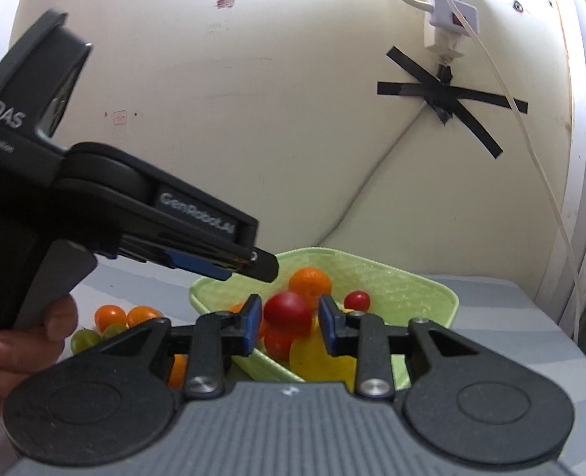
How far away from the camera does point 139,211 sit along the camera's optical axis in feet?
0.27

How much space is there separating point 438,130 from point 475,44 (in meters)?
0.15

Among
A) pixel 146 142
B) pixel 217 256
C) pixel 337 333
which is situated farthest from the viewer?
pixel 146 142

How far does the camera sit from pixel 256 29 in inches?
13.12

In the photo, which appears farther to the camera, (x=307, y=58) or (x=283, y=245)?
(x=283, y=245)

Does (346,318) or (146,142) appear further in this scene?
(146,142)

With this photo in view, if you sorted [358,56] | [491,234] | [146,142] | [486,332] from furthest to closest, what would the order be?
[146,142] → [491,234] → [358,56] → [486,332]

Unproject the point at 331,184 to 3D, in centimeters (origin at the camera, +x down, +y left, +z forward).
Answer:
(-7.2, -5.2, 38.7)

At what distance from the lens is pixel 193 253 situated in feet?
0.39

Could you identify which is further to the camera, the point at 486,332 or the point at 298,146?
the point at 298,146

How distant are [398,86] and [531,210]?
0.909ft

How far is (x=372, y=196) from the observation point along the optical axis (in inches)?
15.03

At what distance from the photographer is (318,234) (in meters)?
0.41

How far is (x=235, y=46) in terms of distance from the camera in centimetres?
34.6

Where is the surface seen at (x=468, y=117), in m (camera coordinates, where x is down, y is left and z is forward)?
(-0.160, -0.236, 0.317)

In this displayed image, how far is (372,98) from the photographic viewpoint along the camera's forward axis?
34.0 cm

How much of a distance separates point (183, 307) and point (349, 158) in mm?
273

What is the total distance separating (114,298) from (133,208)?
25.4cm

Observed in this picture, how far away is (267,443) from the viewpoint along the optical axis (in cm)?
4.1

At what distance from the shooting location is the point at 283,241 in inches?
16.75

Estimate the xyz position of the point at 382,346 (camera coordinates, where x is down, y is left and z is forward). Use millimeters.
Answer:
(31, -25, 76)

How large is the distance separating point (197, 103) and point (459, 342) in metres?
0.43

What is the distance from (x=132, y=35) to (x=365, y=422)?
0.58 meters
